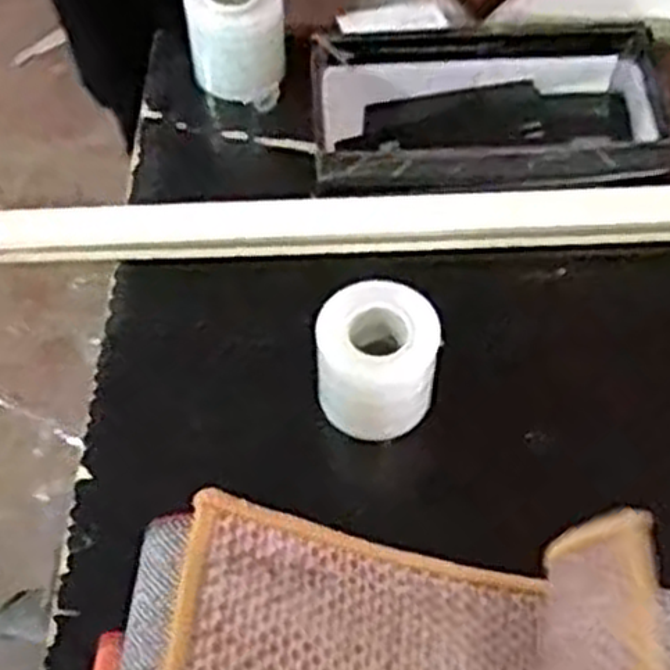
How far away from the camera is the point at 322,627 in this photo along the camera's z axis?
42.8 cm

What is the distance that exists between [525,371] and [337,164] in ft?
0.553

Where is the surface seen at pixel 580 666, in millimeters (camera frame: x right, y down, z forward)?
(95, 128, 381)

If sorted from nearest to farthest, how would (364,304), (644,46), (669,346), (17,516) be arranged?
(364,304) < (669,346) < (644,46) < (17,516)

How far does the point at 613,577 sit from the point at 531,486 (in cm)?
25.1

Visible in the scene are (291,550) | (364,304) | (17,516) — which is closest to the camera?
(291,550)

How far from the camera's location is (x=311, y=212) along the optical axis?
0.630 meters

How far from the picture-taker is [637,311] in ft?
2.056

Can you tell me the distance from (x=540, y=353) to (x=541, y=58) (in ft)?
0.661

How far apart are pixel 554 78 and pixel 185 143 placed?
0.252 meters

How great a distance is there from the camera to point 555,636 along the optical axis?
1.311 ft

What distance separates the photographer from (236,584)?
0.418m

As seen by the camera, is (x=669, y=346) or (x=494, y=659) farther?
(x=669, y=346)

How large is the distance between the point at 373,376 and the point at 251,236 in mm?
143

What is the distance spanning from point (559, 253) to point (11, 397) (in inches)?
41.03

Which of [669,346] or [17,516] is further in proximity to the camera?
[17,516]

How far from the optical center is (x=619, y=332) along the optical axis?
62.3 centimetres

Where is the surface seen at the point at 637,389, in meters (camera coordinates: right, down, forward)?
(0.183, 0.033, 0.616)

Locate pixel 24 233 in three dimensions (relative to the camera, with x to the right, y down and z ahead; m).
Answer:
(-0.185, -0.059, 0.617)

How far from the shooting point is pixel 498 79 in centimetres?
69.8

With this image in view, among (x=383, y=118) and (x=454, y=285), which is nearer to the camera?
(x=454, y=285)

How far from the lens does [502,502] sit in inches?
24.77

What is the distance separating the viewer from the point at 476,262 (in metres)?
0.642
